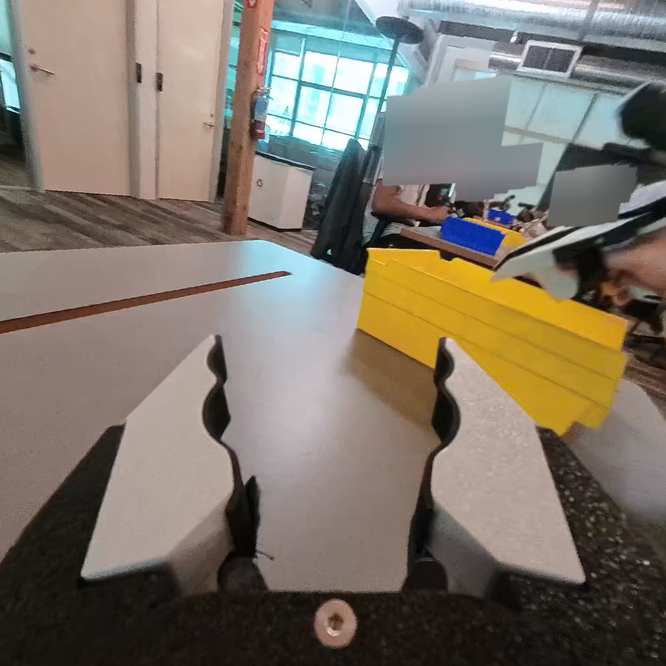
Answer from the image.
Q1. What's the distance from my viewpoint to the grey desk @ x=40, y=407?
(A) 131.2 cm
(B) 72.8 cm
(C) 22.4 cm
(D) 40.4 cm
A1. C

Q2. Please identify which of the spot at x=495, y=504 and the spot at x=518, y=299 is nearest the camera.
(A) the spot at x=495, y=504
(B) the spot at x=518, y=299
A2. A

Q3. What's the spatial distance between the spot at x=624, y=52 and the grey desk @ x=40, y=407?
(A) 690.3 cm
(B) 1339.2 cm
A3. A

